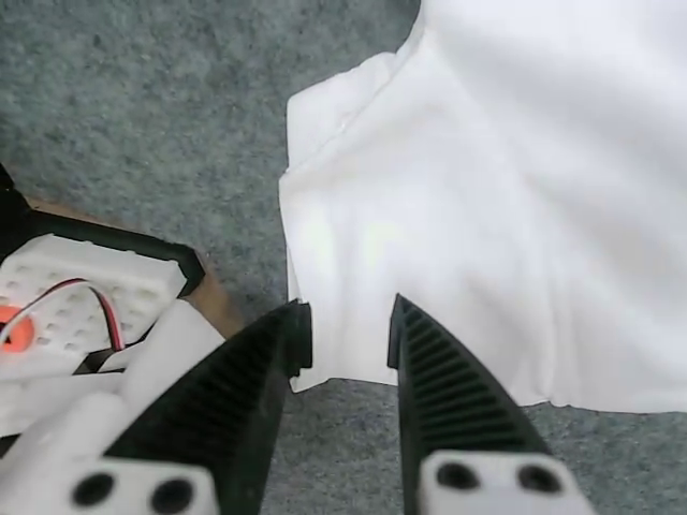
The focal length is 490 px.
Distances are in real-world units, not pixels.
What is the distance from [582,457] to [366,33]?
198mm

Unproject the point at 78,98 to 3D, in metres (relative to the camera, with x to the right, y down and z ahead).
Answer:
(-0.081, -0.048, 0.153)

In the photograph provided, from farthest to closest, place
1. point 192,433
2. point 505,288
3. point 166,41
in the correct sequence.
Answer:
point 505,288 → point 166,41 → point 192,433

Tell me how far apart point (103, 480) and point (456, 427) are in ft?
0.187

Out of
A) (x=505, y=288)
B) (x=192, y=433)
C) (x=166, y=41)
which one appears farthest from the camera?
(x=505, y=288)

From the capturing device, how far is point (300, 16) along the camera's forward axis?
0.454 feet

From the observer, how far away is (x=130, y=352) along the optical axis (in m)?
0.173

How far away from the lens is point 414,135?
0.493ft

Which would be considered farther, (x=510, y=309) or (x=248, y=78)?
(x=510, y=309)

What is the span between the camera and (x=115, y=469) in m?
0.070

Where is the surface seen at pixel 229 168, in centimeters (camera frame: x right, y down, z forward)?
(-3.6, -2.7, 16.1)

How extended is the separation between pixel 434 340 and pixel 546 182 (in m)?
0.074

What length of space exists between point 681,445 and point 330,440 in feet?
0.496

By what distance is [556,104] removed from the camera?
14.3 cm

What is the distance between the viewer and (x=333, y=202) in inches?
6.33

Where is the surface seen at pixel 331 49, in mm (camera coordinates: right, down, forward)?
(-2, -59, 142)

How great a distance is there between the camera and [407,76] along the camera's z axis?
14.0cm

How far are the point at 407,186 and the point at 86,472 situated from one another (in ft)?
0.390

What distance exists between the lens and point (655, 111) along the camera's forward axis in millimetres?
141

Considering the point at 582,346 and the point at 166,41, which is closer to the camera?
the point at 166,41

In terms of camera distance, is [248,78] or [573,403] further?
[573,403]

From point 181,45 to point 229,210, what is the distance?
0.053 metres

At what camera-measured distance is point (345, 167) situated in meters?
0.155
